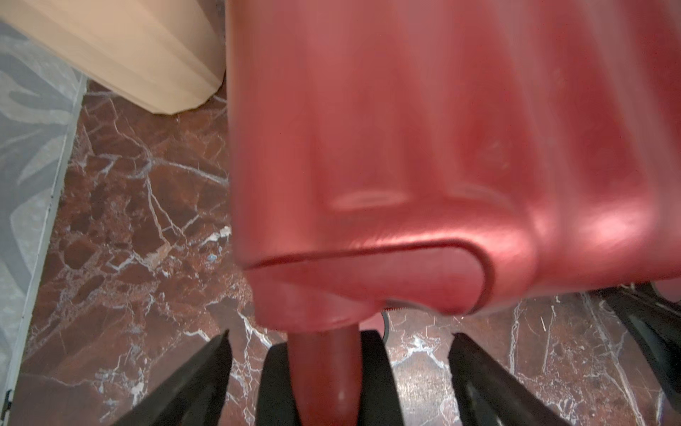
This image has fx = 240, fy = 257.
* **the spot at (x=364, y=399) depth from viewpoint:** 7.5 cm
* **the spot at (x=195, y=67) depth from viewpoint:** 28.4 cm
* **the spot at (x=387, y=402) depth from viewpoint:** 7.5 cm
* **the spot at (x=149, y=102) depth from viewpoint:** 29.6 cm
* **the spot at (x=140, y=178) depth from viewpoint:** 31.4 cm
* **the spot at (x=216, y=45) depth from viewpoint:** 30.5 cm
